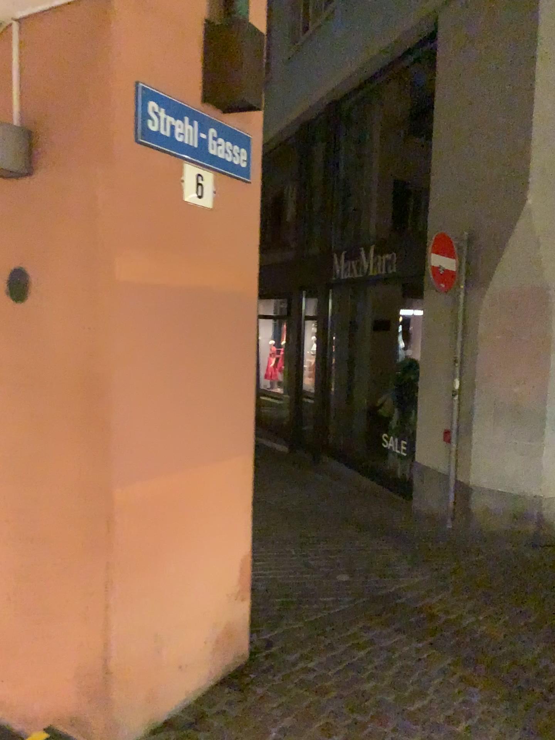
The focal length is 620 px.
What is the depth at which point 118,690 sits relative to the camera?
2381 millimetres

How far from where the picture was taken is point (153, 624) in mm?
2486

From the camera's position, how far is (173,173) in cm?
239

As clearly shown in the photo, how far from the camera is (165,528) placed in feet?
8.25

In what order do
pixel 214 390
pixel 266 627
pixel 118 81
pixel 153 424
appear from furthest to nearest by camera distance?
pixel 266 627 → pixel 214 390 → pixel 153 424 → pixel 118 81

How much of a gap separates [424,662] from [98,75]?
10.2 feet

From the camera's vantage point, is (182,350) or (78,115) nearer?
(78,115)

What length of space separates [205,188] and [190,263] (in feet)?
1.09

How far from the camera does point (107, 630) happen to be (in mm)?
2318

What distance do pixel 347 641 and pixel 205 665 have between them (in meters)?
0.89

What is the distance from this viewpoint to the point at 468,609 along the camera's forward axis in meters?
3.85

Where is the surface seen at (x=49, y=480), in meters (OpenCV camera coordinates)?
(-0.87, 0.45, 2.34)

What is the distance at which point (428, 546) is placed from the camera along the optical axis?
4.92 m

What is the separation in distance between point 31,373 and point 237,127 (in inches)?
53.4

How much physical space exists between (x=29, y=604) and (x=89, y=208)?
1.56m

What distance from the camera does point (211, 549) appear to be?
2.85 m

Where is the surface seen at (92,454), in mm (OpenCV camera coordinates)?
(-663, 332, 2221)

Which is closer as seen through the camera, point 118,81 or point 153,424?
point 118,81

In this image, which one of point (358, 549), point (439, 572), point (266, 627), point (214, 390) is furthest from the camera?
point (358, 549)

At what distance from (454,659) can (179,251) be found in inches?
100.0

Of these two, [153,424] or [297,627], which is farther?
[297,627]

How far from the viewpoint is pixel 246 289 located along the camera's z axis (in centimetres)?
294

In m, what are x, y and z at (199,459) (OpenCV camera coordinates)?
(-0.34, 0.43, 2.71)
